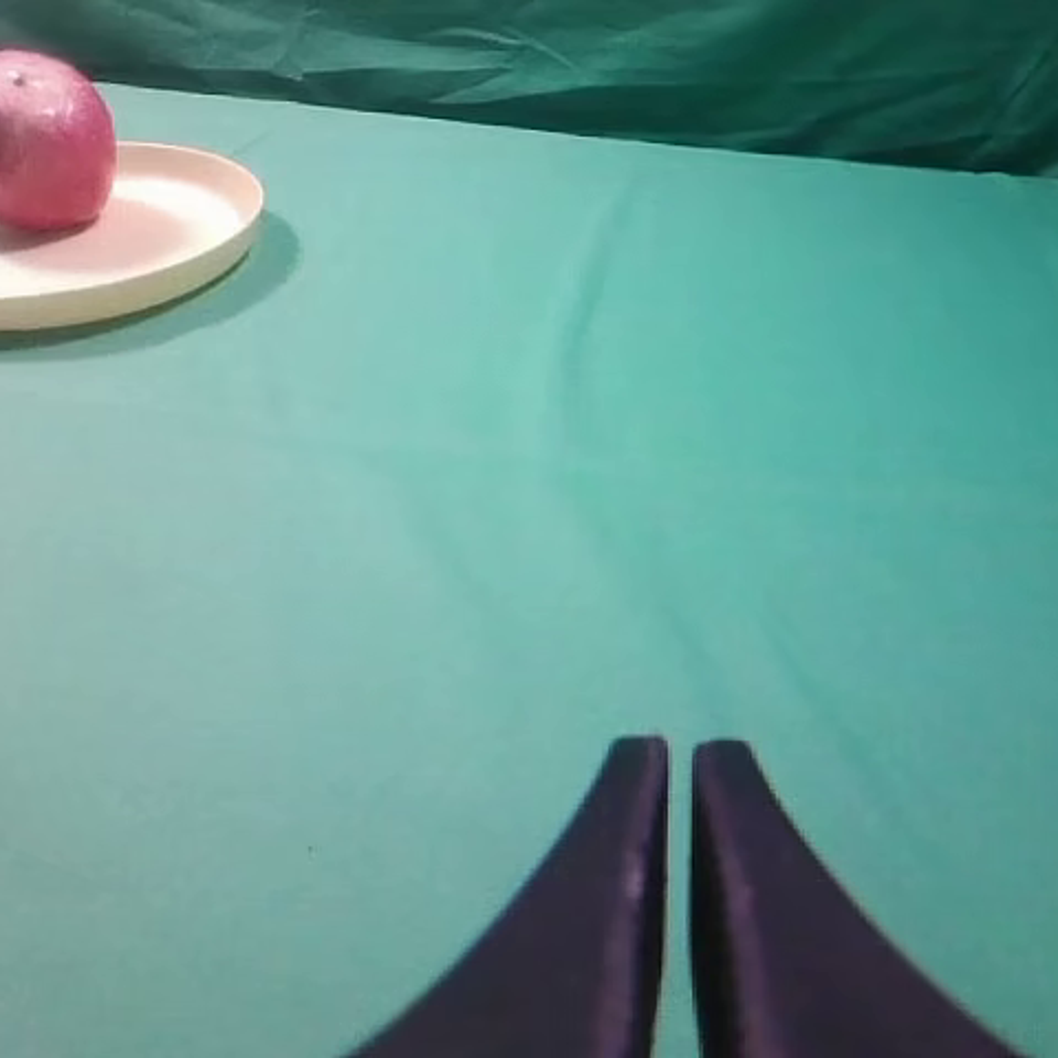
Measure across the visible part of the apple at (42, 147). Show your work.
True span: about 8.1 cm
Edges: (42, 54), (42, 232)
Span in the image = 232 - 54 = 178 px
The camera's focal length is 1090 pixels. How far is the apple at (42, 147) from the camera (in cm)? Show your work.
Depth = focal length * true span / span in the image = 1090 * 8.1 / 178 = 49.6 cm
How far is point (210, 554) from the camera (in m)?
0.354
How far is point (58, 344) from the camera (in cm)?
45.5
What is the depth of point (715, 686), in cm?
31.7
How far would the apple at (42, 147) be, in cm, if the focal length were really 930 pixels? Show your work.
Depth = focal length * true span / span in the image = 930 * 8.1 / 178 = 42.3 cm
